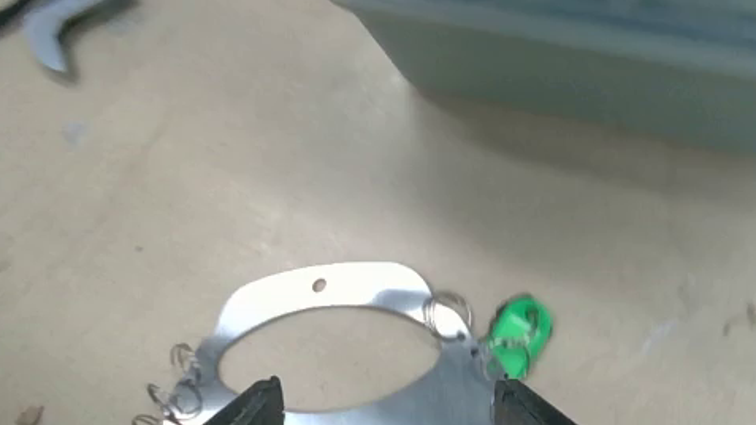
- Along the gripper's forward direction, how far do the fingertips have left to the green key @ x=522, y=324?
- Around 11.3 centimetres to go.
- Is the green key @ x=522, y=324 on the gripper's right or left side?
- The answer is right.
